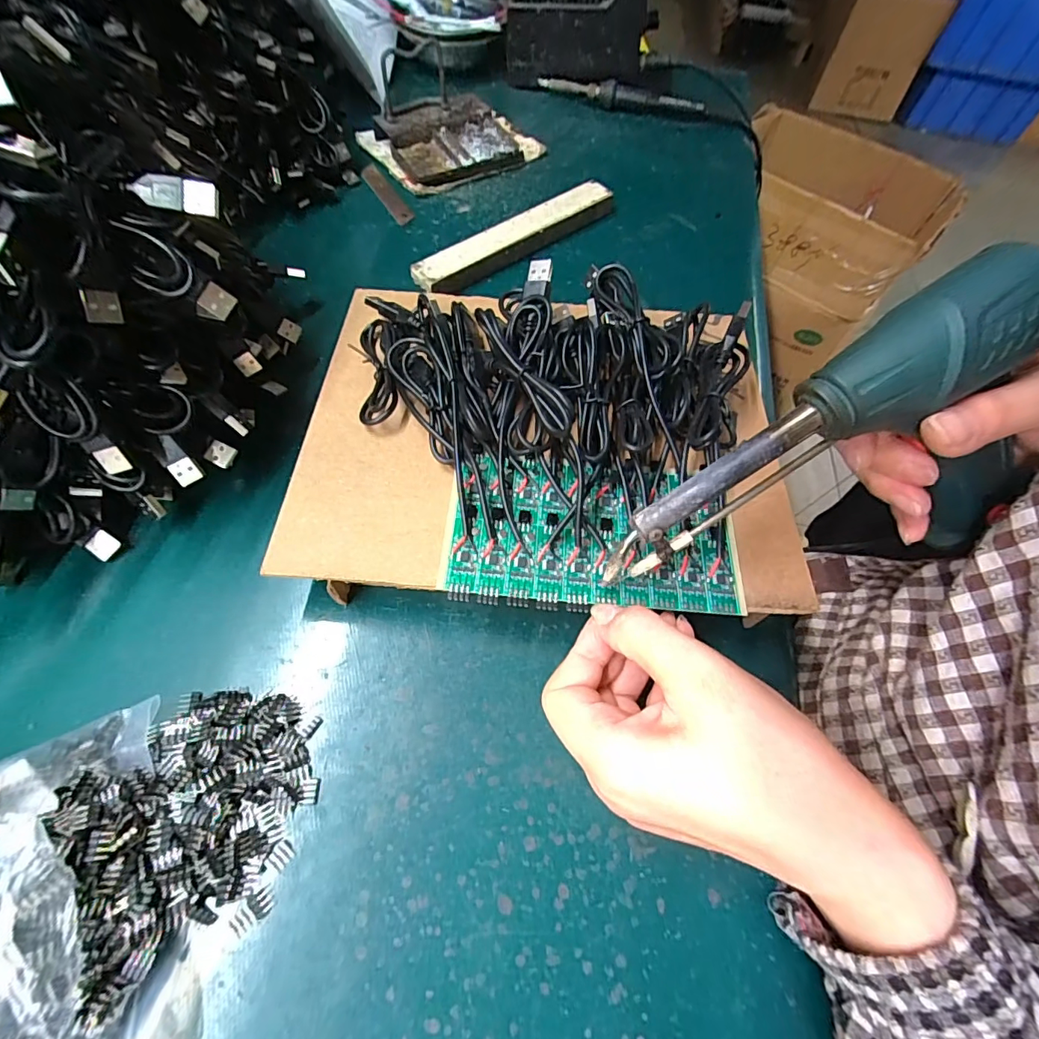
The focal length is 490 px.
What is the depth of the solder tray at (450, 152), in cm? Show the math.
Edges: (355, 135), (546, 152)
Actual size parallel to the image plane ~ 18.4 cm
Apparent size = sqrt((546 - 355)**2 + (152 - 135)**2) = 192 px
Distance = focal length * actual size / apparent size = 490 * 18.4 / 192 = 47.0 cm
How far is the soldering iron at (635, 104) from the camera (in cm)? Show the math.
Edges: (535, 87), (728, 115)
Actual size parallel to the image plane ~ 21.3 cm
Apparent size = sqrt((728 - 535)**2 + (115 - 87)**2) = 195 px
Distance = focal length * actual size / apparent size = 490 * 21.3 / 195 = 53.5 cm
